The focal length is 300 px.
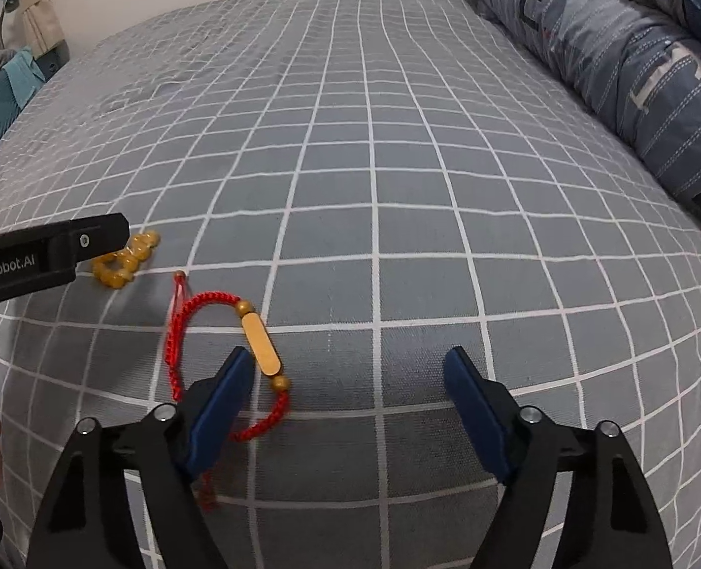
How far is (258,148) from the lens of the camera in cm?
20.5

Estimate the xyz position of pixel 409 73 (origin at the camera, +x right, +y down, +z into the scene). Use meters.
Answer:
(0.073, -0.263, 0.307)

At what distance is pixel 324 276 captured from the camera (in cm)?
14.2

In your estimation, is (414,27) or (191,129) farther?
(414,27)

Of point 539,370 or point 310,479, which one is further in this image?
point 539,370

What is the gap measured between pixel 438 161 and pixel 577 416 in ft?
0.60

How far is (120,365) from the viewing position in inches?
4.43

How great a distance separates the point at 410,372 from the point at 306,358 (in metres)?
0.04

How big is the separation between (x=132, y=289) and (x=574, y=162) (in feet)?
1.19

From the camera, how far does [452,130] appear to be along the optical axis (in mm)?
225

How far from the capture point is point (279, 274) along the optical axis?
0.14 m

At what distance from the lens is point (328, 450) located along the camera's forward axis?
0.10m

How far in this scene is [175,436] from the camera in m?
0.06

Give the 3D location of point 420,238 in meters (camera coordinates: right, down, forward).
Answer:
(0.037, -0.024, 0.155)

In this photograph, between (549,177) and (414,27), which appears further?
(414,27)

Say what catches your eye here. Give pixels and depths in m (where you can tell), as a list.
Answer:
- gold bar [261, 348]: 0.116 m
- red cord bracelet [226, 343]

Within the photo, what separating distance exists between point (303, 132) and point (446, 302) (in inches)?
6.84

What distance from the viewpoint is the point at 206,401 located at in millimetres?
76
